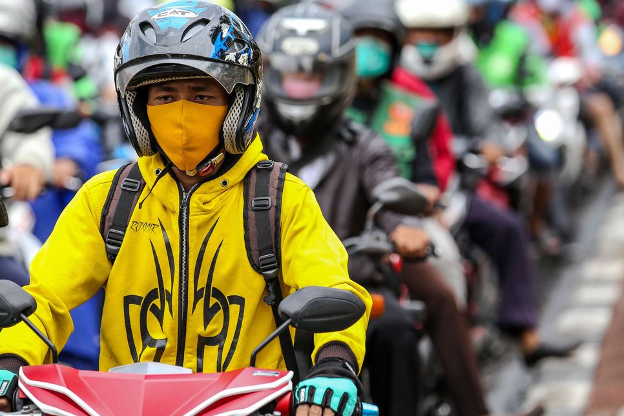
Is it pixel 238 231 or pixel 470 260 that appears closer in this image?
pixel 238 231

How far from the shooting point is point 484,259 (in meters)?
16.4

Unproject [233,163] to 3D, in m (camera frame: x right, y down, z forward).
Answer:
(-0.22, -0.12, 7.25)

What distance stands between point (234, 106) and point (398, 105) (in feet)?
20.0

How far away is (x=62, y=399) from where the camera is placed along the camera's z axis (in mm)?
6049

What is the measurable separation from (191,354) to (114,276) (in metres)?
0.32

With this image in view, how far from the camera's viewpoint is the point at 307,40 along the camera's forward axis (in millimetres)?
11179

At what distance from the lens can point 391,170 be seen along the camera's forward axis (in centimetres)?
1081

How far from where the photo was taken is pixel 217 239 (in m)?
7.04

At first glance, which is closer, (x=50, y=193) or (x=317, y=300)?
(x=317, y=300)

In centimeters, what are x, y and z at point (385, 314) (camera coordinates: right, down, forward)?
(31, 45, 1114)

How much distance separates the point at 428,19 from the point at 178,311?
9.43 metres

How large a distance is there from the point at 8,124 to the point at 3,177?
10.7 inches

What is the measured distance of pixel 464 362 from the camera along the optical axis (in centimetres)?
1232

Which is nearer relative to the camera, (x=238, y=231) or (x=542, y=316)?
(x=238, y=231)

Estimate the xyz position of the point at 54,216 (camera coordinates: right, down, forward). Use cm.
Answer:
(-135, 4, 1379)

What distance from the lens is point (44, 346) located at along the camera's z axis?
6802mm

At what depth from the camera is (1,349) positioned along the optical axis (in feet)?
21.8

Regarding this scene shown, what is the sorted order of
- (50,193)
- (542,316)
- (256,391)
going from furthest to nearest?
1. (542,316)
2. (50,193)
3. (256,391)

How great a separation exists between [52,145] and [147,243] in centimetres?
740

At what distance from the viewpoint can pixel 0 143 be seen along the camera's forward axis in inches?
454

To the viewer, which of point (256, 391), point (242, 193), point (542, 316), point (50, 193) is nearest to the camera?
point (256, 391)

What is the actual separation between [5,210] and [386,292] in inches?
177
